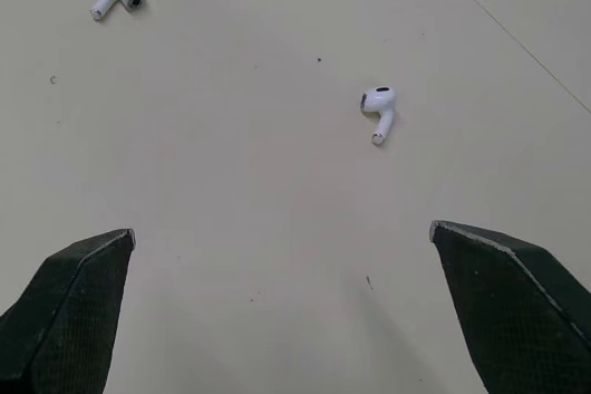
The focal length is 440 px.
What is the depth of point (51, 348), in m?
0.06
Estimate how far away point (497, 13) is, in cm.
28.6
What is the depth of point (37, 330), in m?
0.06
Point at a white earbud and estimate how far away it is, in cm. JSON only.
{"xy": [378, 99], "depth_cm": 21.7}
